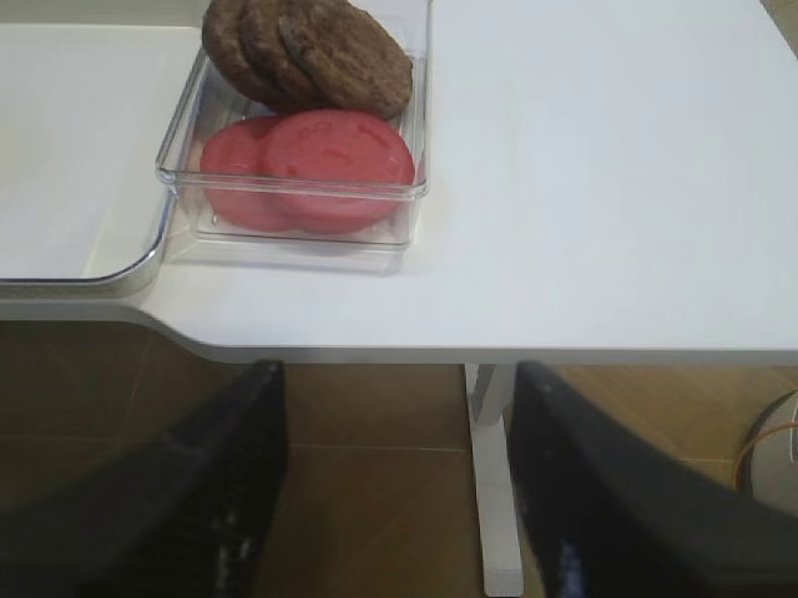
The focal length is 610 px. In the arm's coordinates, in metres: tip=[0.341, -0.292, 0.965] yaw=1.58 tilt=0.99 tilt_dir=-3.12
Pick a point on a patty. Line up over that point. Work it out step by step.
Patty: at (353, 59)
Where the gripper would land: (404, 555)
Gap right in the image ~ -0.030 m
Gap up in the image ~ 0.273 m
Image right, in the arm's axes = (cos(yaw), sin(yaw)) = (cos(1.58), sin(1.58)) = (-0.009, 1.000)
Image up, in the arm's axes = (-sin(yaw), cos(yaw)) = (-1.000, -0.009)
Move = gap right * image right + gap up * image up = -0.030 * (-0.009, 1.000) + 0.273 * (-1.000, -0.009) = (-0.273, -0.032) m
Target = tip + move = (0.341, -0.292) + (-0.273, -0.032) = (0.068, -0.324) m
Distance to move = sqrt((-0.273)**2 + (-0.032)**2) = 0.275 m
Already lined up (within 0.02 m)? 0.275 >= 0.02, so no
